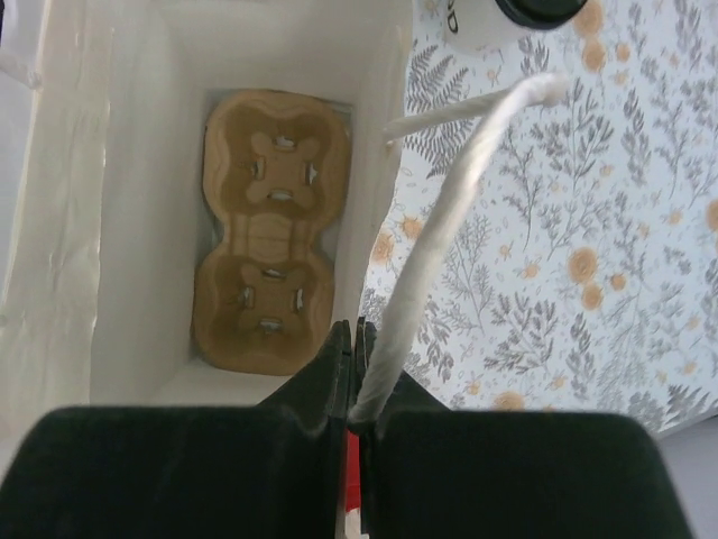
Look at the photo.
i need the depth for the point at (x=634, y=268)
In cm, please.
51.2

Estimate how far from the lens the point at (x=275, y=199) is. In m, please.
0.294

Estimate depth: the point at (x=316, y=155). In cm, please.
29.2

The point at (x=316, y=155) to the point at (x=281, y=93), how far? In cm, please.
4.8

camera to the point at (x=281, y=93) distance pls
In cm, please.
29.2

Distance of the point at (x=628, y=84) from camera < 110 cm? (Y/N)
Y

